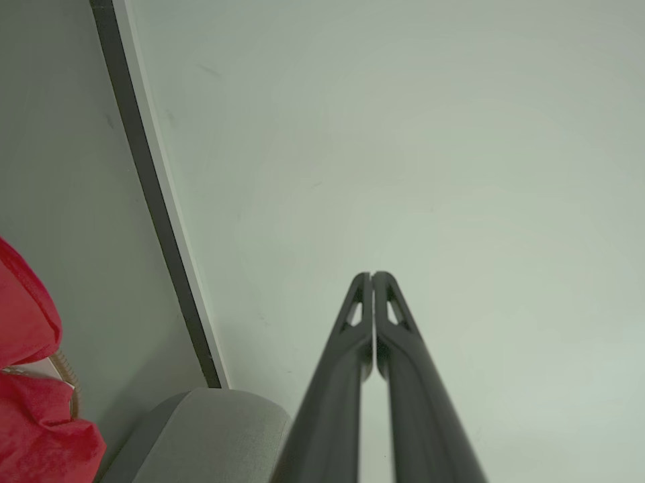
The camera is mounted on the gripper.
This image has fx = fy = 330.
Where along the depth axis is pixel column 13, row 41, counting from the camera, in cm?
48.0 centimeters.

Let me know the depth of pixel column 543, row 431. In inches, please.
35.4 inches.

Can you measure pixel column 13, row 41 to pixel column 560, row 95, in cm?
84.3 centimeters.

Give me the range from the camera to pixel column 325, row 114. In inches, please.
24.2 inches.

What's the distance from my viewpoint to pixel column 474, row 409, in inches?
35.2 inches.

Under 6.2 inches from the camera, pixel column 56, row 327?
No.

